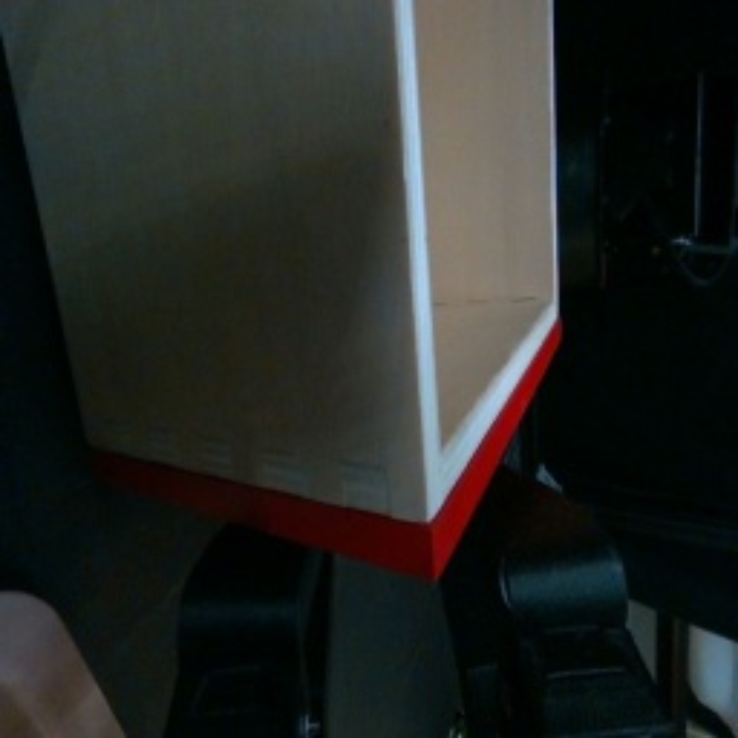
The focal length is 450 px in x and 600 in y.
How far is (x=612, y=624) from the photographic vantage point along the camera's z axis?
0.07 metres

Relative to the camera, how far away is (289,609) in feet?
0.23

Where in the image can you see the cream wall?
[260, 232]

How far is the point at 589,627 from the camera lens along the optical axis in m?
0.07

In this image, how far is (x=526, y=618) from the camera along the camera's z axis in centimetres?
7.1

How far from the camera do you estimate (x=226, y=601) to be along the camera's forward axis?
7.0 centimetres
